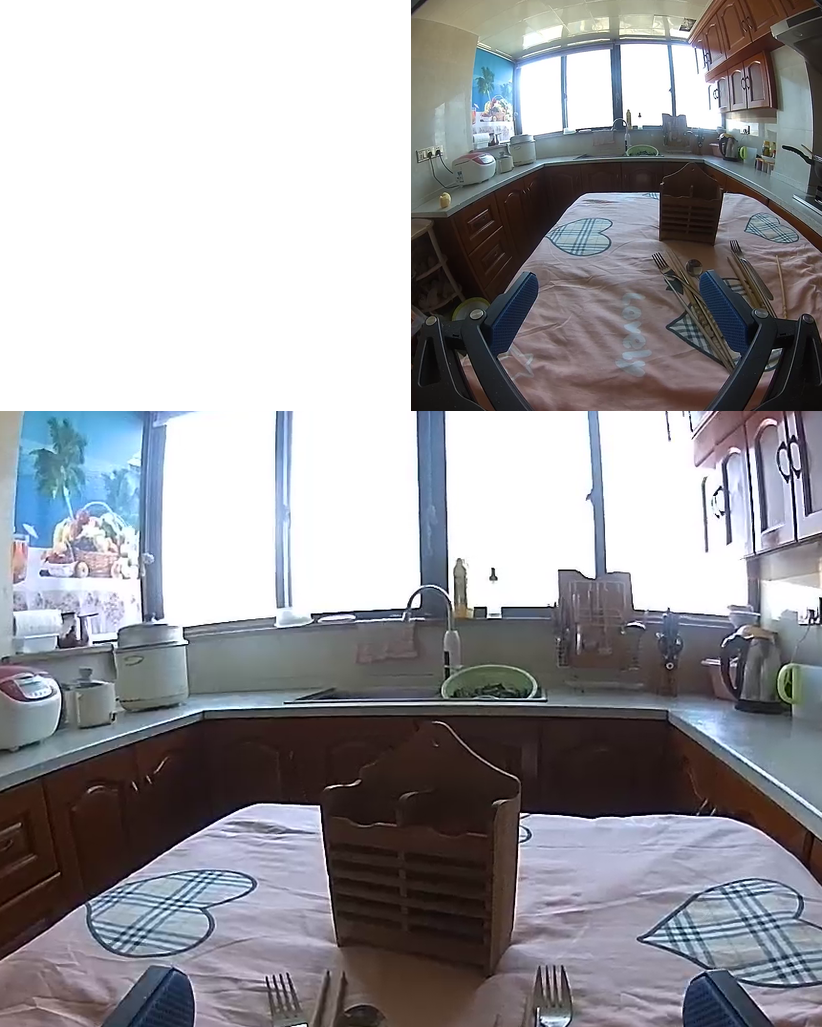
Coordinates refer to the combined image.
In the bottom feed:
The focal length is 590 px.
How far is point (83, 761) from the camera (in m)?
1.269
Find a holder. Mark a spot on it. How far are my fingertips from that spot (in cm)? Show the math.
Where the fingertips would meet: at (437, 961), depth: about 12.9 cm
Holder: at (419, 867), depth: about 45.3 cm
Forward = object depth - fingertip depth = 45.3 - 12.9 = 32.4 cm
Right of the fingertips: about -1.2 cm
Down from the fingertips: about 1.6 cm
Total distance = sqrt(forward^2 + right^2 + down^2) = sqrt(32.4^2 + (-1.2)^2 + 1.6^2) = 32.5 cm
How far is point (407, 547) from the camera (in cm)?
228.2
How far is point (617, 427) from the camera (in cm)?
199.8
